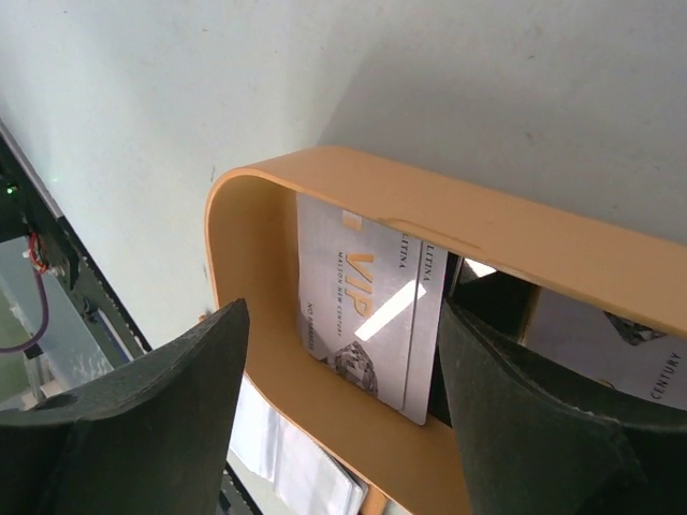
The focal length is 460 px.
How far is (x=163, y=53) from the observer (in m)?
0.222

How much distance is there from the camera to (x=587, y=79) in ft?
0.350

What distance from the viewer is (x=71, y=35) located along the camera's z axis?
0.282 m

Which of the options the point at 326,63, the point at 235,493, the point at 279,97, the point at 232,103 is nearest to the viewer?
the point at 326,63

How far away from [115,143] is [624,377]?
30.3 cm

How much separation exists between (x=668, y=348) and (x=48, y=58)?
0.386 metres

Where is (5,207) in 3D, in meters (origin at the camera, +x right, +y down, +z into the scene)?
(-0.335, -0.049, 0.458)

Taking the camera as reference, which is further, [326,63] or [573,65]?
[326,63]

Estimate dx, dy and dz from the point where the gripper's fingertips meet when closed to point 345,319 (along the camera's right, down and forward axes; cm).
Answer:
(0.1, 0.6, 2.5)

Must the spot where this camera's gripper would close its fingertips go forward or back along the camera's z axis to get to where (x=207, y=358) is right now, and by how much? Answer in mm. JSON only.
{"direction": "back", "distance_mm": 45}

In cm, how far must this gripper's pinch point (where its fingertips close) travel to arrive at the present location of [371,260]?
1.9

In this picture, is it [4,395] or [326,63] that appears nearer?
[326,63]

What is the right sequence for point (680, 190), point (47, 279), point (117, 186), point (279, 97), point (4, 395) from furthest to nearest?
point (4, 395), point (47, 279), point (117, 186), point (279, 97), point (680, 190)

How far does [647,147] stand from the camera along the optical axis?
0.340ft

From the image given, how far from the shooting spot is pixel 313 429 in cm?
17.3

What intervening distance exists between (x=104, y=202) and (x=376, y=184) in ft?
0.962

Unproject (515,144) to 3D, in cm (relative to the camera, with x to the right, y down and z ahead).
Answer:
(4.6, -3.0, 12.4)

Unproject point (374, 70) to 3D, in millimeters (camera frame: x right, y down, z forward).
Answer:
(10, -59, 145)

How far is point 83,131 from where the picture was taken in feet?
1.073

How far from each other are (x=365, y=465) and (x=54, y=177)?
1.291ft

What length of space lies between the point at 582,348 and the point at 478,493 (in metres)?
0.046

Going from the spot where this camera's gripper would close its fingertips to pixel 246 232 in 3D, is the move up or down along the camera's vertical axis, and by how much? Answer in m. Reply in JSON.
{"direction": "up", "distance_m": 0.027}

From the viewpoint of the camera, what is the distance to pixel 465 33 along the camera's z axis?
4.80 inches

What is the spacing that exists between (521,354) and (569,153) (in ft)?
0.175

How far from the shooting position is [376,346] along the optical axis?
168 mm

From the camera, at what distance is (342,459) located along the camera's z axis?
0.164m

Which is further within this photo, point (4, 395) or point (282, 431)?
point (4, 395)
